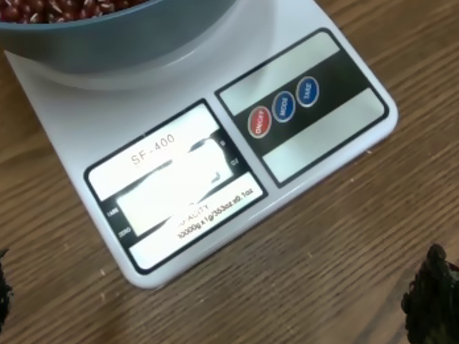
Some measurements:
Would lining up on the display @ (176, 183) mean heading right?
No
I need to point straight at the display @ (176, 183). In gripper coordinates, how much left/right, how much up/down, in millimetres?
18 millimetres left and 38 millimetres down.
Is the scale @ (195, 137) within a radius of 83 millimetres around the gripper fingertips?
No
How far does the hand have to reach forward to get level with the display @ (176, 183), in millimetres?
Roughly 96 millimetres.
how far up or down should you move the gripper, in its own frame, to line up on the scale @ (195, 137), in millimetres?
22 millimetres down.
